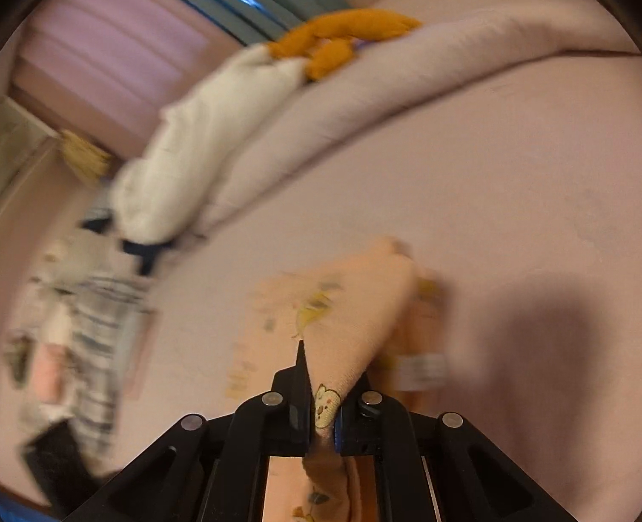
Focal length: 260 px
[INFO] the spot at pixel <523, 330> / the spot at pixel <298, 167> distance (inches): 12.9
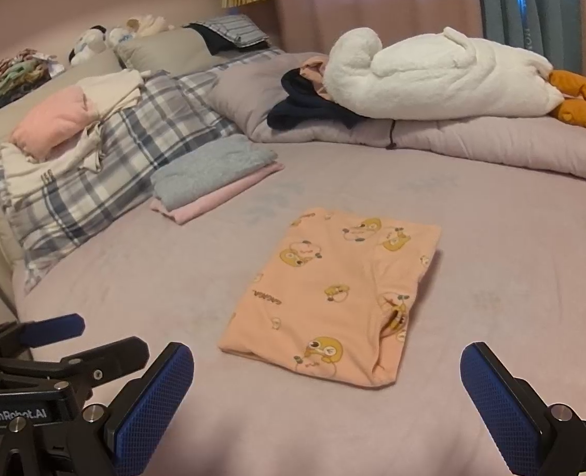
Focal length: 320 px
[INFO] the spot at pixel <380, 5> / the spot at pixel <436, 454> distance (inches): 57.8
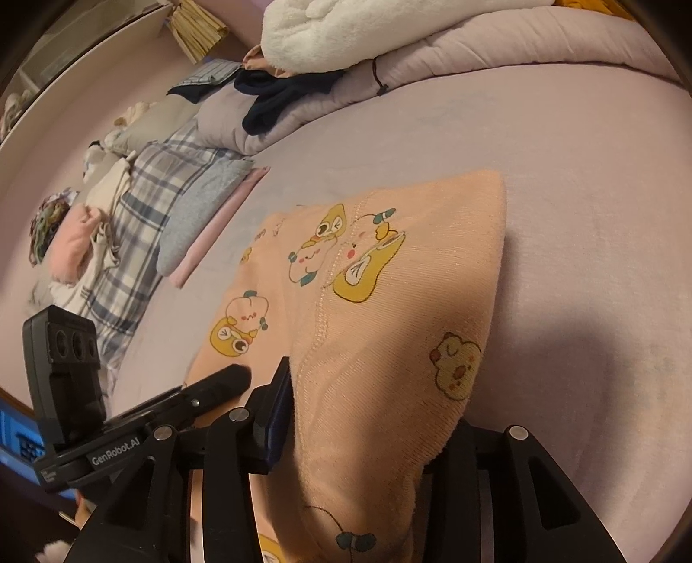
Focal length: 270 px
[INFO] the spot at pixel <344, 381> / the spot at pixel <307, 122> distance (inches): 20.3
